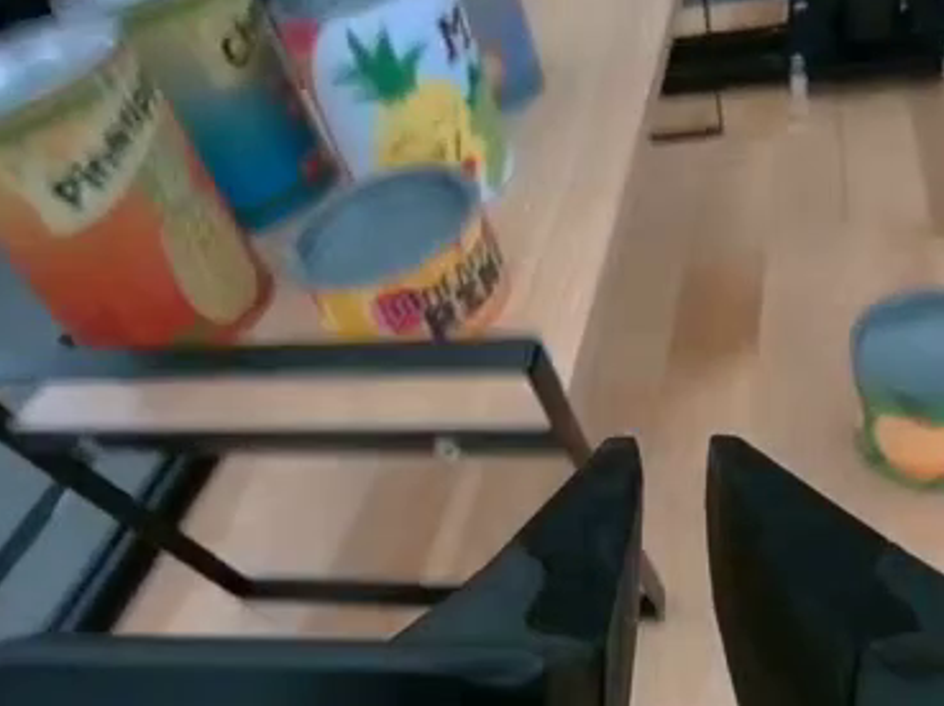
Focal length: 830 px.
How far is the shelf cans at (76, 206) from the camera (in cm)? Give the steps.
True size: about 6.5 cm
Edge pixels: (12, 263), (176, 120)
Apparent size = sqrt((176 - 12)^2 + (263 - 120)^2) = 218 px
Distance from the camera = focal length * true size / apparent size = 830 * 6.5 / 218 = 24.7 cm
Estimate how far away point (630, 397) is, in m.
0.427
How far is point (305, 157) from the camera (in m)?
0.342
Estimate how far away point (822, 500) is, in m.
0.085
